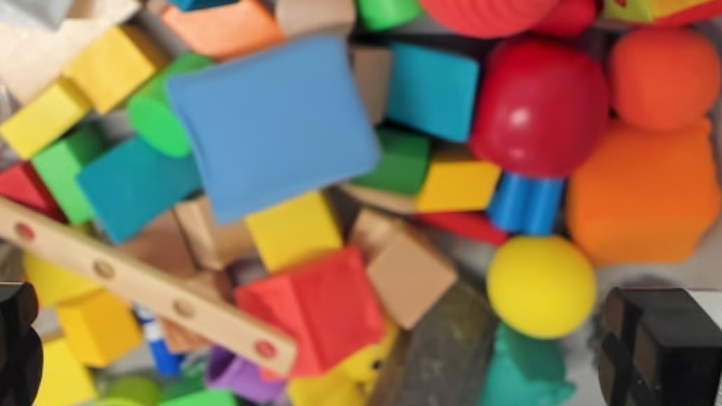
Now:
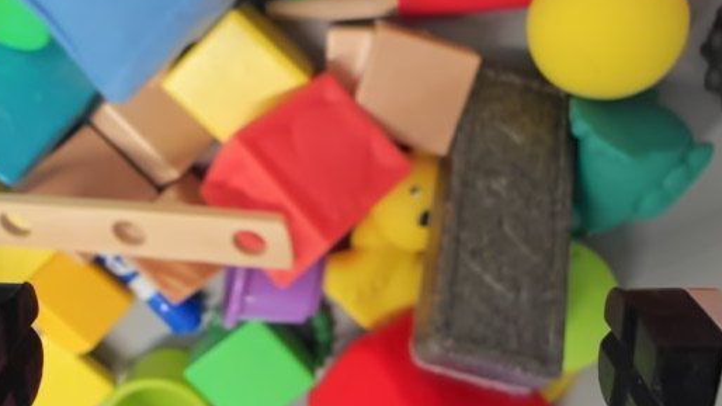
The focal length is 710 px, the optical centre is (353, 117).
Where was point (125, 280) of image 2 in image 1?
[142, 322]
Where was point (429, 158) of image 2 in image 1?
[395, 326]
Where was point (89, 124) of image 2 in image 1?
[171, 208]
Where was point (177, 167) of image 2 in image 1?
[221, 262]
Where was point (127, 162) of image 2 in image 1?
[185, 243]
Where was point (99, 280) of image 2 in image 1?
[127, 317]
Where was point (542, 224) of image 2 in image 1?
[454, 403]
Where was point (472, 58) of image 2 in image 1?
[451, 275]
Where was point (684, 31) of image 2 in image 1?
[586, 310]
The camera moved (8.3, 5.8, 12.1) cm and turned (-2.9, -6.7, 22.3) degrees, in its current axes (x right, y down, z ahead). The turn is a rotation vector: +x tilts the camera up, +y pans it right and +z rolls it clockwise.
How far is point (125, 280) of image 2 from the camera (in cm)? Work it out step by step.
Same point in image 1: (142, 322)
Lens distortion: small
Corrected for the turn = (142, 322) rotated by (2.9, 6.7, -22.3) degrees = (313, 327)
Shift in x = 313 − 125 = 188 px
Pixels from centre = 313 − 353 = -40 px
Depth = (focal length × move right − pixels from centre × move ahead) ÷ shift = (710 × 8.3 − (-40) × 12.1) ÷ 188 = (5893 − (-484)) ÷ 188 = 6377 ÷ 188 = 33.9 cm
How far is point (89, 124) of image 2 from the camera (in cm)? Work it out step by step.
Same point in image 1: (171, 208)
Lens distortion: small
Corrected for the turn = (171, 208) rotated by (2.9, 6.7, -22.3) degrees = (296, 216)
Shift in x = 296 − 89 = 207 px
Pixels from centre = 296 − 353 = -57 px
Depth = (focal length × move right − pixels from centre × move ahead) ÷ shift = (710 × 8.3 − (-57) × 12.1) ÷ 207 = (5893 − (-689.7)) ÷ 207 = 6582.7 ÷ 207 = 31.8 cm
